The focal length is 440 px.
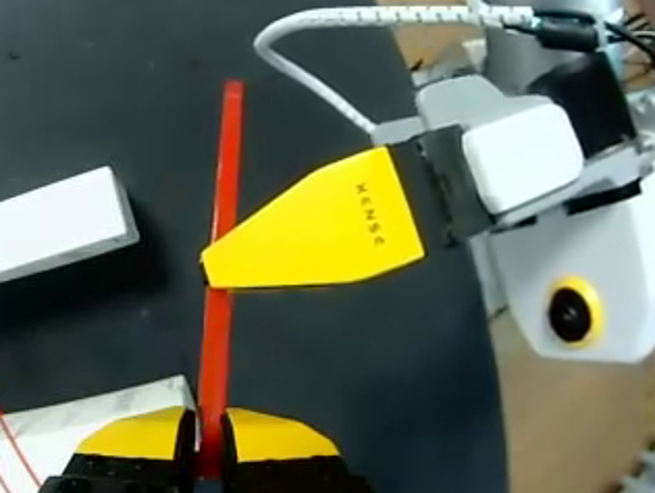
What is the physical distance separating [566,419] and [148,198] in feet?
6.247

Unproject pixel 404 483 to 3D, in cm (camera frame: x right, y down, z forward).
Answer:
(12.2, 31.8, 53.6)

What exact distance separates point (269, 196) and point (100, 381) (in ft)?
0.936

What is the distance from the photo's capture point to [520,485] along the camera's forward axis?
1540 mm

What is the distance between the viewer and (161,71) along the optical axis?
46.4 cm

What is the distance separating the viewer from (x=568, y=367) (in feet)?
5.320

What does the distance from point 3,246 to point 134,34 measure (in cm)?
30.9

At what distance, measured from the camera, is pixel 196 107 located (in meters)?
0.475

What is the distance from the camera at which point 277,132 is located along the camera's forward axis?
1.649 feet

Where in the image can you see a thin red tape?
(217, 340)

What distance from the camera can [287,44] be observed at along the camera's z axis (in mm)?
513

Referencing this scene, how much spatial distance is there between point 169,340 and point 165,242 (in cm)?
10.9

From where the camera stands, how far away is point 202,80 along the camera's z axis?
0.478m

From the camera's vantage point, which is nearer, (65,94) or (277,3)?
(65,94)

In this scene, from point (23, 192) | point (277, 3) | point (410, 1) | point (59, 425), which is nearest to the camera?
point (59, 425)

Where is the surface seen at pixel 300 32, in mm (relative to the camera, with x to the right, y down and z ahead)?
(-24, -273, 519)

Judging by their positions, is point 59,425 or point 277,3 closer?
point 59,425

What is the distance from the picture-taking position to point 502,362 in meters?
1.509
